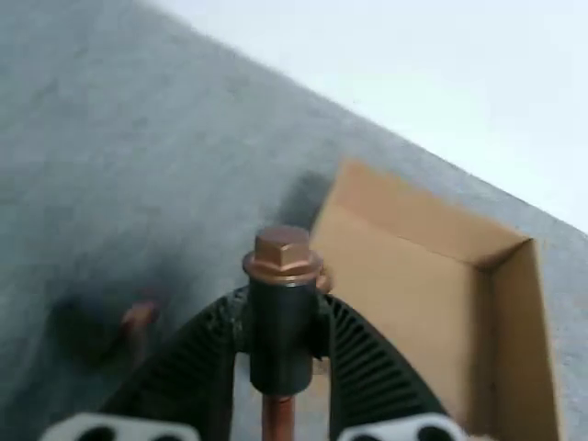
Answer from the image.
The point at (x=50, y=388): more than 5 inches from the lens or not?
Yep
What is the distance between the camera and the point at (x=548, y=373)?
Around 0.23 meters
